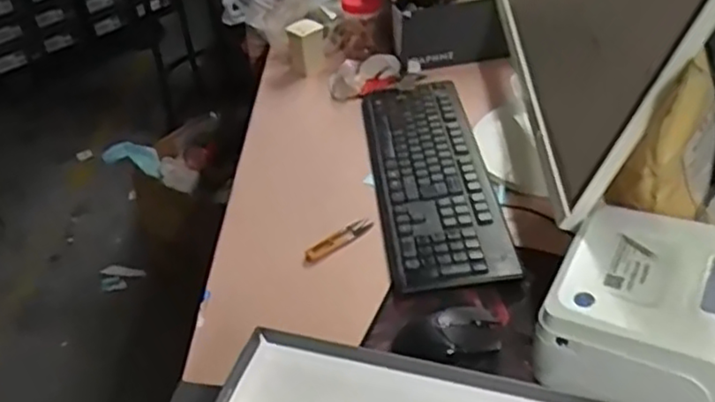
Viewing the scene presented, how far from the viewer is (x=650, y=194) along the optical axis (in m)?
0.71

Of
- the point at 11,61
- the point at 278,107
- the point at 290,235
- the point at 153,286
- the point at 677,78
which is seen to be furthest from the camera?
the point at 11,61

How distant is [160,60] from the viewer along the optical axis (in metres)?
2.76

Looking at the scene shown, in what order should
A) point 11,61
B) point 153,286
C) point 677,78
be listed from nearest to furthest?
point 677,78, point 153,286, point 11,61

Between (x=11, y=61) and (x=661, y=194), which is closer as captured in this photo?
(x=661, y=194)

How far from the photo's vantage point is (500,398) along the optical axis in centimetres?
58.2

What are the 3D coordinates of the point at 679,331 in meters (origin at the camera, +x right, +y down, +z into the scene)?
(0.274, 0.111, 0.593)

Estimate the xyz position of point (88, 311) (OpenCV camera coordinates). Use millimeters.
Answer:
(-671, 277, 1737)

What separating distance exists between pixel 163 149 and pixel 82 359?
1.779 ft

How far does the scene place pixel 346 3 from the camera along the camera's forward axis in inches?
47.37

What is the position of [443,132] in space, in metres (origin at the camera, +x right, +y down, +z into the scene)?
(0.126, -0.100, 1.020)

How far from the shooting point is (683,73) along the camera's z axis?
0.60 meters

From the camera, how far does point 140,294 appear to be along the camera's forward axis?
1.76 meters

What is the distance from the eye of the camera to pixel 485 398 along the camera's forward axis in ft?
1.91

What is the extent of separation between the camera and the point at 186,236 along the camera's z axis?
1.68 meters

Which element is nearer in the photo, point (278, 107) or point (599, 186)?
point (599, 186)

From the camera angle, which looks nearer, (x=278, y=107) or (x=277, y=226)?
(x=277, y=226)

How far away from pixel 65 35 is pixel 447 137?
1.92m

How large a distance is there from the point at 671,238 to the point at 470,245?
9.40 inches

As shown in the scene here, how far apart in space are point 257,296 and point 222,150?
81.3cm

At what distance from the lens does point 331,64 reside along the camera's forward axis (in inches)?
49.68

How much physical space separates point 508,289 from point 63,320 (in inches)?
51.22

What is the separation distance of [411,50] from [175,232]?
0.82 m
